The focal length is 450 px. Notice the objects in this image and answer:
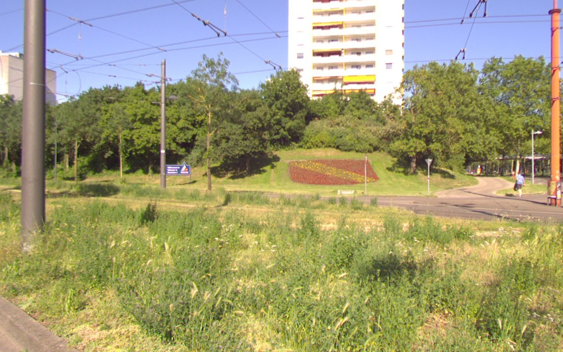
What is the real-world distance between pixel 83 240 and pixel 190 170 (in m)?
47.7

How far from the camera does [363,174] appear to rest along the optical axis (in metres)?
46.0

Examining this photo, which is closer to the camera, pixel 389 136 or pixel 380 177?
pixel 380 177

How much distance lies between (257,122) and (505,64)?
48.2 meters

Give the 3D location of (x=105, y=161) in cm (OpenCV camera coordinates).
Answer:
(-2489, -198, 6597)

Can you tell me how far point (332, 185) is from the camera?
4221cm

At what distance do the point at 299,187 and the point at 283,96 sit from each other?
14.0 metres

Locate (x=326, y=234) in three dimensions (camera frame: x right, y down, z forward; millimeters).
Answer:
(1071, 1335, 10553)

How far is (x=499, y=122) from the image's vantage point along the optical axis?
227ft

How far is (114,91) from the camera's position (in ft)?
209

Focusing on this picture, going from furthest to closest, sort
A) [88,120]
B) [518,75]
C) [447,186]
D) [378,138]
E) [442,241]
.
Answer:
1. [518,75]
2. [378,138]
3. [447,186]
4. [88,120]
5. [442,241]

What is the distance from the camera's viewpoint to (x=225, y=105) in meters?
24.6

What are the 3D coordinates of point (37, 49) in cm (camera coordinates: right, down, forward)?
(-376, -191, 721)

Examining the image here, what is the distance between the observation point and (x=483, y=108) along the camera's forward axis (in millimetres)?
66924

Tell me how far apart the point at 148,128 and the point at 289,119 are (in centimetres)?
1651

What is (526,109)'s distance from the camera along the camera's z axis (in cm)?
7083

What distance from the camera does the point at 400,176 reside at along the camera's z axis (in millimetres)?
46298

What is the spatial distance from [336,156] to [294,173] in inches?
285

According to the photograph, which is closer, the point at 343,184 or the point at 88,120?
the point at 88,120

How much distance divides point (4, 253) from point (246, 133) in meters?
38.3

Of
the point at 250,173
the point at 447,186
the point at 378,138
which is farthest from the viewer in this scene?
the point at 378,138

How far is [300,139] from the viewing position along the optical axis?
53.9 m

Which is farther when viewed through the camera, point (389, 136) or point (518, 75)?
point (518, 75)
